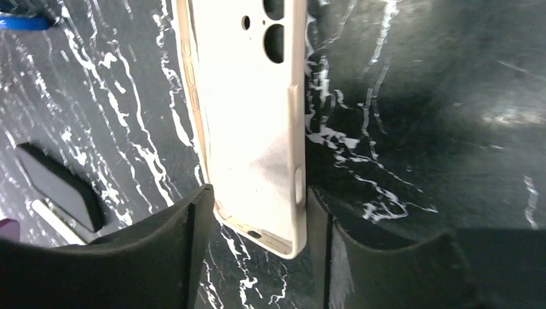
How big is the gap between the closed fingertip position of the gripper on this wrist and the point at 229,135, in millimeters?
37

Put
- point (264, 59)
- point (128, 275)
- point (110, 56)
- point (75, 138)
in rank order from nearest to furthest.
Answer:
point (128, 275) → point (264, 59) → point (110, 56) → point (75, 138)

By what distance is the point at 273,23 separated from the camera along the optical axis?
0.402 feet

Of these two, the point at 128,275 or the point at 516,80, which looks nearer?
the point at 128,275

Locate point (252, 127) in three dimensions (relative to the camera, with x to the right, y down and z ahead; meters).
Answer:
(-0.011, -0.016, 0.148)

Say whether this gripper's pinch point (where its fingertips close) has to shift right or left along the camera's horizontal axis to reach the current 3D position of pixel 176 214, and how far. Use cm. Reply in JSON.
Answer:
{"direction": "left", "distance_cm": 2.6}

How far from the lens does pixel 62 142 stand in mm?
309

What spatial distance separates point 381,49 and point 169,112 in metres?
0.143

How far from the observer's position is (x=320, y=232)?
10.6 cm

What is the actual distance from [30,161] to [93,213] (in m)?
0.120

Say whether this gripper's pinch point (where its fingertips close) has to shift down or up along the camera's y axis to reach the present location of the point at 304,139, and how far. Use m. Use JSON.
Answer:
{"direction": "up", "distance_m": 0.027}

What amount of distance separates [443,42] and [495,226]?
0.079m

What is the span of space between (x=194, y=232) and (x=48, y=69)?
0.254 meters

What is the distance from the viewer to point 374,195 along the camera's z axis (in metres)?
0.141

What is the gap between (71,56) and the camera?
227 millimetres

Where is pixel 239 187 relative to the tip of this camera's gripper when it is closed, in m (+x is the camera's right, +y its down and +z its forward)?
(-0.013, 0.001, 0.023)

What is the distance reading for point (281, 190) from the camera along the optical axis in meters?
0.152

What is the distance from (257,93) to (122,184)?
207 millimetres

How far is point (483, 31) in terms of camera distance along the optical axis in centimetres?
9.3

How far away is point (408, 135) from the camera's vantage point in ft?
0.394

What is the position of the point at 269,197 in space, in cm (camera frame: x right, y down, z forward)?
(-0.2, 2.3, 16.0)

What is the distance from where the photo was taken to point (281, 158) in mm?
144

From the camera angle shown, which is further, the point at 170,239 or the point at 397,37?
the point at 397,37

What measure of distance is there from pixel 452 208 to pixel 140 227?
127 millimetres

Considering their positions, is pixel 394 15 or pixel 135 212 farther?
pixel 135 212

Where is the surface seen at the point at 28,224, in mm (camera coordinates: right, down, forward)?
(-512, 141, 577)

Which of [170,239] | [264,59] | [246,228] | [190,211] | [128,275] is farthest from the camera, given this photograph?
[246,228]
